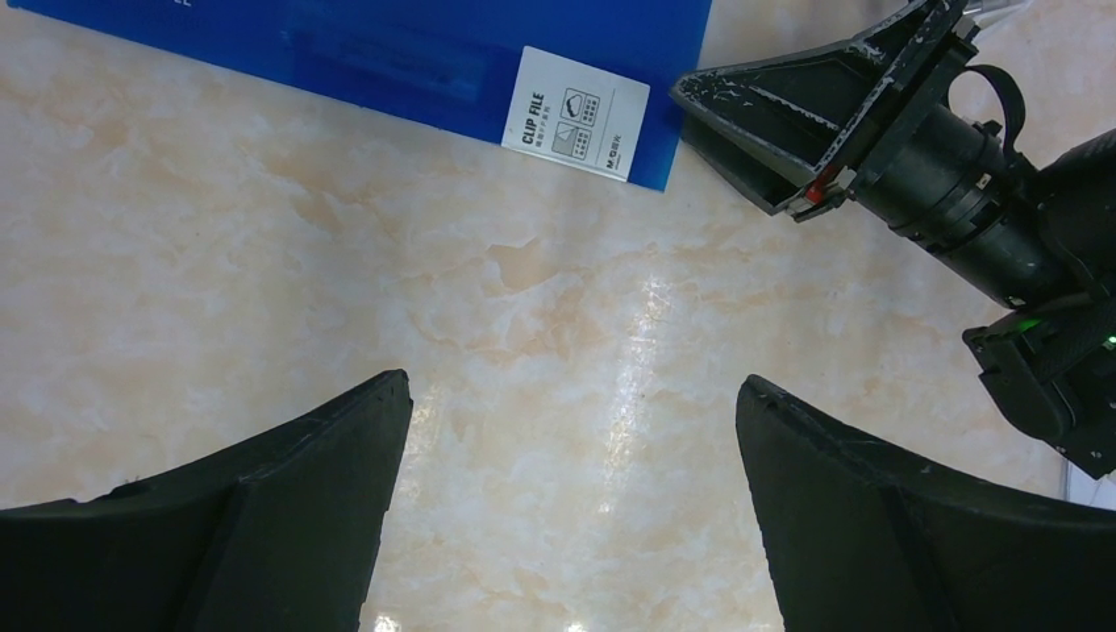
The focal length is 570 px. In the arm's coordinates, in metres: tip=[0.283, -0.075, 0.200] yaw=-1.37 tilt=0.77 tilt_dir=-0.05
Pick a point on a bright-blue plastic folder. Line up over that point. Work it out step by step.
Bright-blue plastic folder: at (412, 58)
Going straight down, the gripper lands at: (490, 309)
Error right in the picture ~ -0.041 m
Error up in the picture ~ 0.134 m
Picture right, in the arm's axes = (cos(yaw), sin(yaw)) = (cos(-1.37), sin(-1.37)) = (0.199, -0.980)
Picture up, in the arm's axes = (-sin(yaw), cos(yaw)) = (0.980, 0.199)
Move = error right * picture right + error up * picture up = -0.041 * (0.199, -0.980) + 0.134 * (0.980, 0.199) = (0.123, 0.067) m
Target = tip + move = (0.283, -0.075) + (0.123, 0.067) = (0.406, -0.008) m
Length of the move = sqrt(0.123**2 + 0.067**2) = 0.140 m
Lined up before the move (within 0.02 m)? 0.140 >= 0.02, so no
